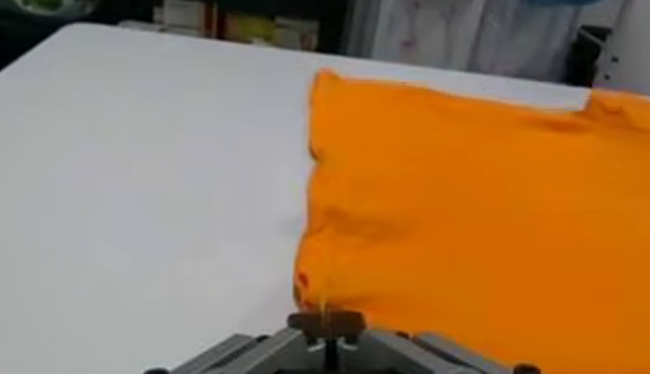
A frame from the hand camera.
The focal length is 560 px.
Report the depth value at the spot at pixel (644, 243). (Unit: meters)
~0.40 meters
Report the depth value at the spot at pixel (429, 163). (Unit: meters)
~0.46 meters
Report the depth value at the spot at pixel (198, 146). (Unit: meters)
~0.43 meters
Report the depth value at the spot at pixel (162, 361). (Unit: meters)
~0.25 meters
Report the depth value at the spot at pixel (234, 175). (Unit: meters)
~0.40 meters
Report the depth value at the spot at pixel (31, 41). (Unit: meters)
~1.88 meters
